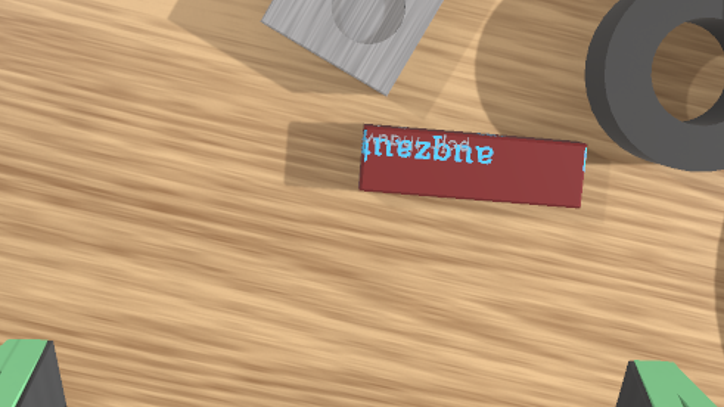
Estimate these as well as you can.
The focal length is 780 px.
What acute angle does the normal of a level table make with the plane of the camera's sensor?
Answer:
About 80°
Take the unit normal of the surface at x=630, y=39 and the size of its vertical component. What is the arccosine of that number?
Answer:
About 0°
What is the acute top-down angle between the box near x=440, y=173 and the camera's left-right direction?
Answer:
About 5°
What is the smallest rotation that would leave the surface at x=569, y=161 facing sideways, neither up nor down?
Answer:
About 90°
